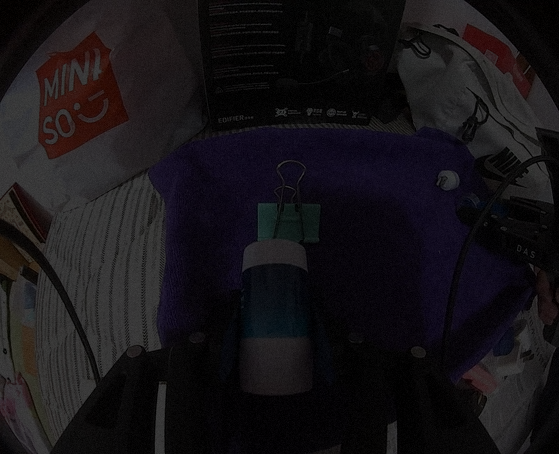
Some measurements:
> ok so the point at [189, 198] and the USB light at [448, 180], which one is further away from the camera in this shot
USB light at [448, 180]
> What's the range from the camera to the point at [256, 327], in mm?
87
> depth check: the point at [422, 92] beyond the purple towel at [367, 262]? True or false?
true
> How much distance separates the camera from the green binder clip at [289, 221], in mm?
137
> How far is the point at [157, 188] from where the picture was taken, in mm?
143
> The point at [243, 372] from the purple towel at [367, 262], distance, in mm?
106
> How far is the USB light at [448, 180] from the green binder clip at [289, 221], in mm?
193
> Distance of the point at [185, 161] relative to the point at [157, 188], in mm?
32
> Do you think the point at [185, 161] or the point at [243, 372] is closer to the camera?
point at [243, 372]
